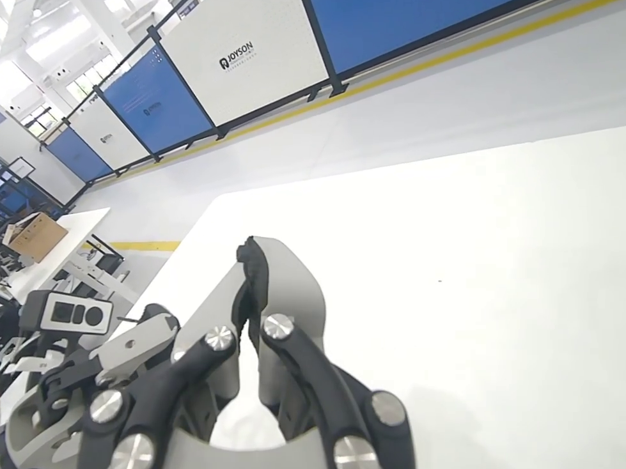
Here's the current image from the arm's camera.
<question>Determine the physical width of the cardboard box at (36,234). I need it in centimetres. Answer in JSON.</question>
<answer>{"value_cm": 20.9}</answer>
